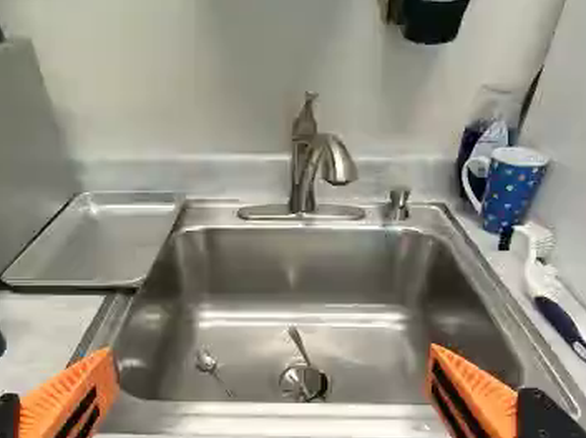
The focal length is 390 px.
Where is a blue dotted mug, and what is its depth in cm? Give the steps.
Pixel: (515, 168)
Opposite edges: (495, 149), (524, 216)
Apparent size = sqrt((524 - 495)**2 + (216 - 149)**2) = 73 px
Real size ~ 12.5 cm
Distance from the camera = focal length * real size / apparent size = 390 * 12.5 / 73 = 66.8 cm
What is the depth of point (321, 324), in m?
0.801
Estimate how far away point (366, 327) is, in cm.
79.1
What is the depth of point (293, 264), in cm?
76.7
